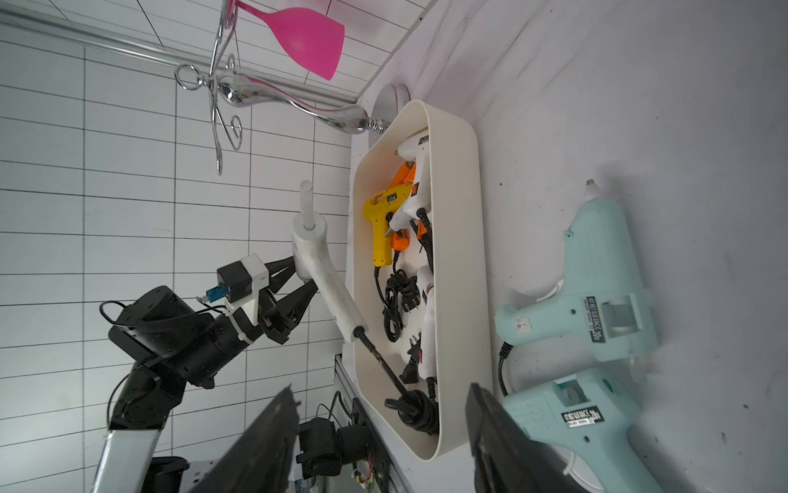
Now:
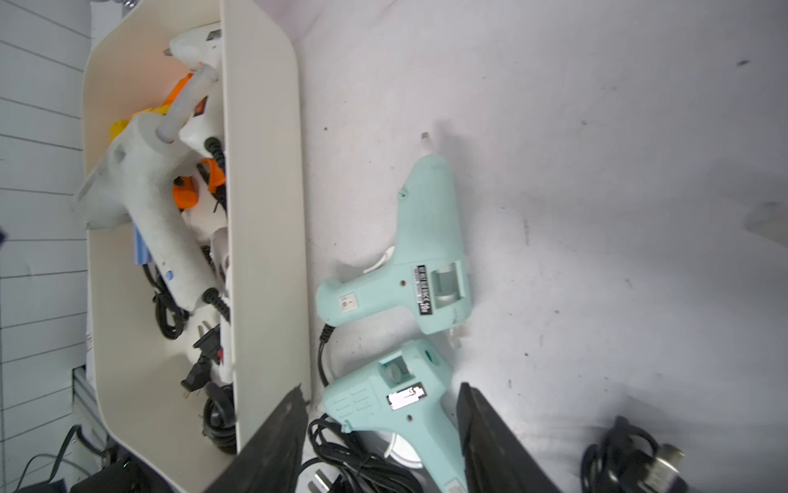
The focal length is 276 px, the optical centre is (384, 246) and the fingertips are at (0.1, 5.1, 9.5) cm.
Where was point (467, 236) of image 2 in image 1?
[647, 270]
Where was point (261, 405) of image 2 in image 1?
[454, 395]
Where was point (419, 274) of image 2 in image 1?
[588, 304]
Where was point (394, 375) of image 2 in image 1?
[570, 397]
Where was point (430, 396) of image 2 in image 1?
[608, 422]
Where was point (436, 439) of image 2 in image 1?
[617, 466]
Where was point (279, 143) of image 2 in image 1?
[464, 201]
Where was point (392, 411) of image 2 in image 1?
[568, 429]
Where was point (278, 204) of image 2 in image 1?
[465, 247]
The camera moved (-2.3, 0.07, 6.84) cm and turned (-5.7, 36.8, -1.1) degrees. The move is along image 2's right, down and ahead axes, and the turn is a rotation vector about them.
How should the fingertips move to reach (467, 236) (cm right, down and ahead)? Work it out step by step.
Same point in image 1: (647, 270)
Lens distortion: small
Corrected for the turn = (647, 270) rotated by (5.7, -36.8, 1.1) degrees = (416, 241)
Disparity in x = 416 − 467 = -51 px
Pixels from centre = 416 − 384 = 32 px
Depth = (focal length × move right − pixels from centre × move ahead) ÷ disparity = (276 × (-2.3) − 32 × 6.84) ÷ (-51) = (-634.8 − 218.88) ÷ (-51) = -853.68 ÷ (-51) = 16.7 cm
Right of the camera = (x − centre x) × depth ÷ focal length = (467 − 384) × 16.7 ÷ 276 = 5.0 cm
Down from the camera = (y − centre y) × depth ÷ focal length = (236 − 246) × 16.7 ÷ 276 = -0.6 cm
From the fingertips = (right, down, depth) − fingertips = (5.0, -0.6, 16.7) − (0.1, 5.1, 9.5) = (4.9, -5.7, 7.2) cm
Would closing now pinch that exact spot? no
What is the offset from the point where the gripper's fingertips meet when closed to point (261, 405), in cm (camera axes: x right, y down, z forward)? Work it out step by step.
Same point in image 1: (454, 395)
Lens distortion: small, but non-square pixels can throw off triangulation
Depth by eye ≈ 18.3 cm
Right of the camera ≈ -8.1 cm
Down from the camera ≈ 9.8 cm
From the fingertips = (right, down, depth) − fingertips = (-8.1, 9.8, 18.3) − (0.1, 5.1, 9.5) = (-8.2, 4.7, 8.8) cm
Would closing now pinch that exact spot? no
